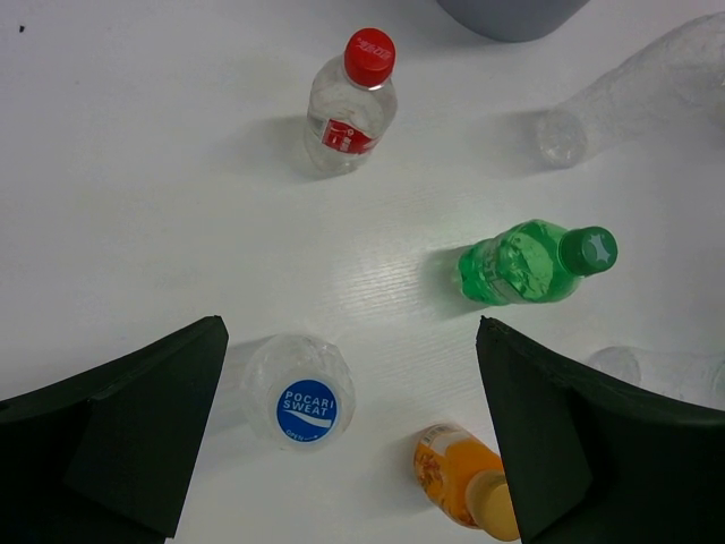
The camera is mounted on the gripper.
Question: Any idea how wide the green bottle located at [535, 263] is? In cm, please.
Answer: 6.0 centimetres

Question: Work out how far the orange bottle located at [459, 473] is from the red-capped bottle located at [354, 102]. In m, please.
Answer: 0.272 metres

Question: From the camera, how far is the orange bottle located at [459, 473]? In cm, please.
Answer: 32.4 centimetres

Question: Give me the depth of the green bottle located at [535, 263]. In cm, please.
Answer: 31.2 centimetres

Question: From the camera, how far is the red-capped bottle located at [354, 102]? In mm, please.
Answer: 292 millimetres

